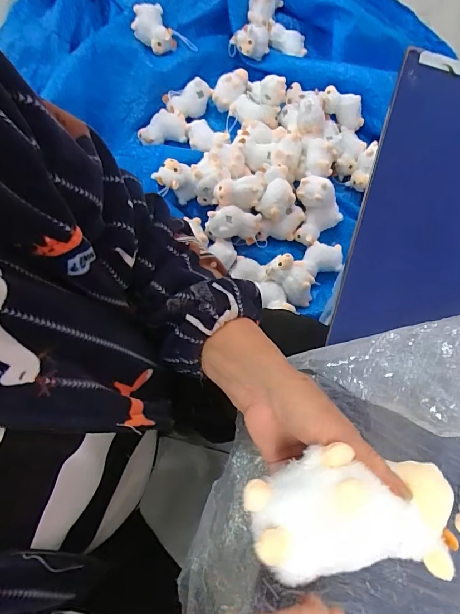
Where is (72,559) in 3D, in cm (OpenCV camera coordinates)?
(-10.2, 16.8, 26.9)

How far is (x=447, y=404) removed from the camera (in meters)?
0.251

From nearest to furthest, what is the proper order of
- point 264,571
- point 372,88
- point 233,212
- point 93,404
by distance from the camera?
point 93,404
point 264,571
point 233,212
point 372,88

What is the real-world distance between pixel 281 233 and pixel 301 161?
0.181 m

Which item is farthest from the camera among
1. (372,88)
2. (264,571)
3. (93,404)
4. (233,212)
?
(372,88)

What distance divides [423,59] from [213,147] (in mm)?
533

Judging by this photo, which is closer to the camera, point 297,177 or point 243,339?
point 243,339

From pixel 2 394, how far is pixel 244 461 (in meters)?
0.187

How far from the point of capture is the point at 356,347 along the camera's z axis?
0.297m

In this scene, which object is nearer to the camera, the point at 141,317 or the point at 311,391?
the point at 311,391

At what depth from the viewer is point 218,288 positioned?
0.307m

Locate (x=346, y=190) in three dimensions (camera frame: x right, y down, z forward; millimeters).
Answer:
(297, -287, 953)

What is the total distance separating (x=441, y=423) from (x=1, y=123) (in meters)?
0.310

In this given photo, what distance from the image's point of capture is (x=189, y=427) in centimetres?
50.1

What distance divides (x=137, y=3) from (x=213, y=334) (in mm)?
993

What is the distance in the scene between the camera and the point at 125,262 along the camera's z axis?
11.83 inches

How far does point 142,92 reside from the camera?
94.7cm

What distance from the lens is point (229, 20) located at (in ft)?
3.186

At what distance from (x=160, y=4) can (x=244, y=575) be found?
44.65 inches

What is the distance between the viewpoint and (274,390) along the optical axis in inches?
10.84

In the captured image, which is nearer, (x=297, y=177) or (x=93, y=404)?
(x=93, y=404)

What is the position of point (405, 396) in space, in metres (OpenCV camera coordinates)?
(0.128, 0.065, 0.268)

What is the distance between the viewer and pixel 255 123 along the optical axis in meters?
0.967
